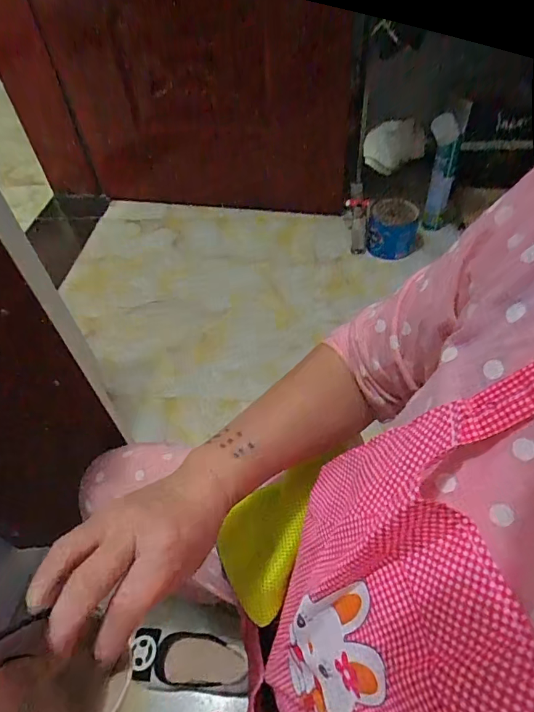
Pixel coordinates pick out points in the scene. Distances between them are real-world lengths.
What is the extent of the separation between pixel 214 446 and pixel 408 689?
0.198 m

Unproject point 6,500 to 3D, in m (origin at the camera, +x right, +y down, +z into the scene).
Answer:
(-0.387, 0.214, 0.659)

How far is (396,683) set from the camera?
20.9cm

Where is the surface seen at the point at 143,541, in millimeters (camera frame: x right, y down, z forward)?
(-73, 110, 263)

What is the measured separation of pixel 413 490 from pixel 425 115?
1476 millimetres

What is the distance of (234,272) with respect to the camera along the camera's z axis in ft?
5.238

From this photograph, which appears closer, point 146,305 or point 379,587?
point 379,587

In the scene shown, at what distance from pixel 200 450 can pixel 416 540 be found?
0.182 metres

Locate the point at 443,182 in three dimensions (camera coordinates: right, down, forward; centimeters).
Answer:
(57.2, -56.4, 144.1)

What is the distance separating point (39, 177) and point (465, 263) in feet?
8.027

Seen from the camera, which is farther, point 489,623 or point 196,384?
point 196,384

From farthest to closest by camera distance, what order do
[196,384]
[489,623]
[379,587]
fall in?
[196,384] → [379,587] → [489,623]

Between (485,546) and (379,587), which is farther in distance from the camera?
(379,587)

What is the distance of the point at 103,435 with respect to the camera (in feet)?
2.292

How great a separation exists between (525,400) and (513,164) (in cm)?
162.1

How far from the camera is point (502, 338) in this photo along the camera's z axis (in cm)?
22.4

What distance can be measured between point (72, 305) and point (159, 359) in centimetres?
37.7

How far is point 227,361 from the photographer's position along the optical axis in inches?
49.26

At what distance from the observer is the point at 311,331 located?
137.3cm

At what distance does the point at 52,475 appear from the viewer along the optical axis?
2.233ft

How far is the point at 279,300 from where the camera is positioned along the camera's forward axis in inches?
56.41

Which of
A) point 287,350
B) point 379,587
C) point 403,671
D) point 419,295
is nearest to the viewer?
point 403,671

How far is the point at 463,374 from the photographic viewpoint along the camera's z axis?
0.237m
